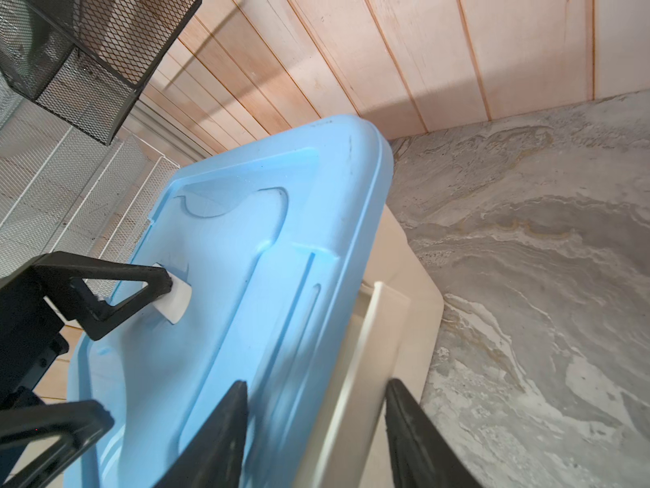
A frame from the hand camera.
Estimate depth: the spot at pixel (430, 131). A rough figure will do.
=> 13 inches
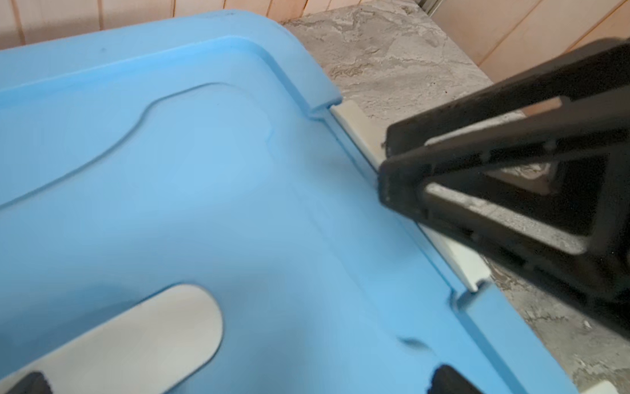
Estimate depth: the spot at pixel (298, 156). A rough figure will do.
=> 7 inches
